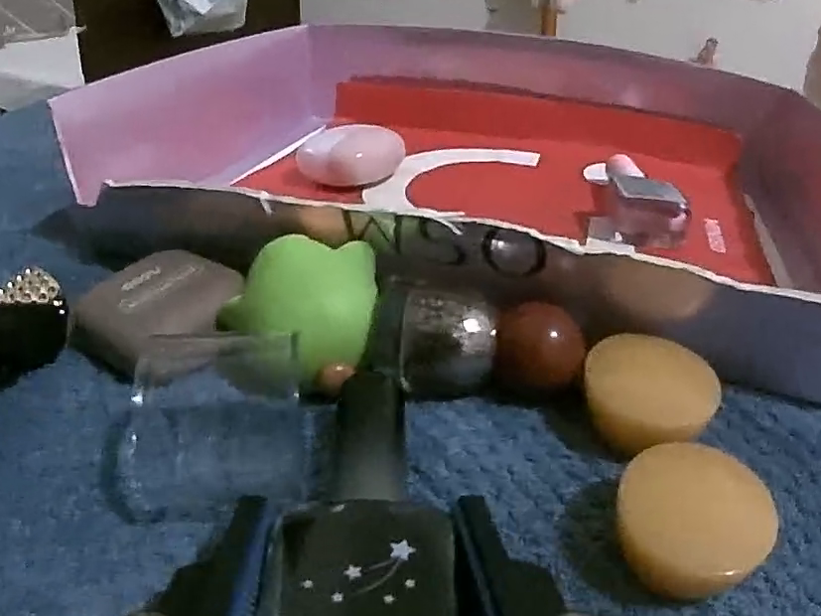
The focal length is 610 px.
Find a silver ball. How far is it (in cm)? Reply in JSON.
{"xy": [437, 332], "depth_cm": 15.6}
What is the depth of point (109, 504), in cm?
13.6
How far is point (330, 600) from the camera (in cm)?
9.7
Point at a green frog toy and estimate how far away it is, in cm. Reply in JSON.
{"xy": [308, 297], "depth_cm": 15.6}
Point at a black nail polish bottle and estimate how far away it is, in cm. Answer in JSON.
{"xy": [354, 584], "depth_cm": 9.9}
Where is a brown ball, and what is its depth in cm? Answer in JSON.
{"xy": [541, 343], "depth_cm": 15.3}
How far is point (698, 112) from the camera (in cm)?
29.6
